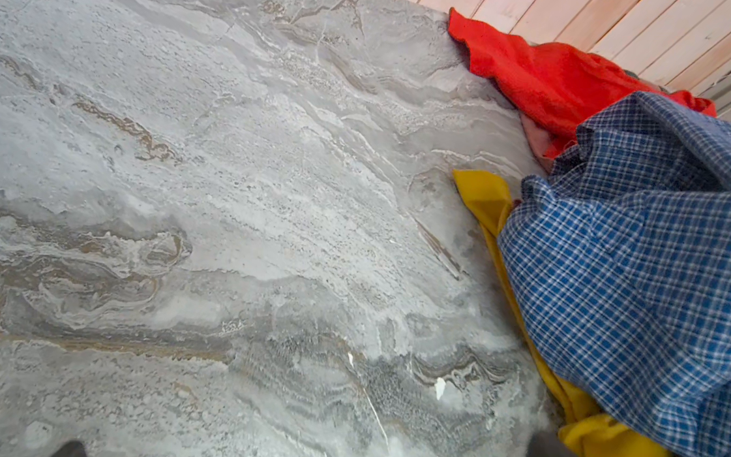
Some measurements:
Where along the depth axis is the point at (615, 164), counting from the camera in cm?

roughly 33 cm

How far is the point at (638, 427) away from the point at (400, 198) in cm?

roughly 19 cm

Estimate depth: the point at (229, 387). In cm, please.

roughly 22 cm

